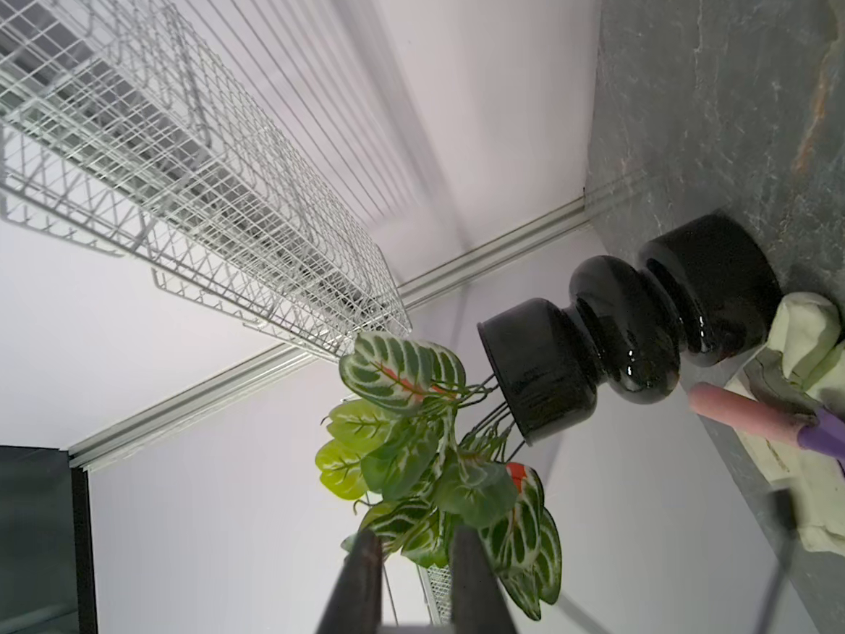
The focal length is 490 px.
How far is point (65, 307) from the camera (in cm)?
54.0
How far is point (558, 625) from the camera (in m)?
0.587
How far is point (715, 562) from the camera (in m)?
0.551
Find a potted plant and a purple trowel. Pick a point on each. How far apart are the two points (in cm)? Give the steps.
Potted plant: at (443, 482), depth ≈ 28.9 cm
Purple trowel: at (820, 433), depth ≈ 29.8 cm
Gap in the image plane ≈ 23.2 cm
Depth gap = 29.8 − 28.9 = 0.9 cm
Distance = √(gap in the image plane² + depth gap²) = √(23.2² + 0.9²) = 23.2 cm
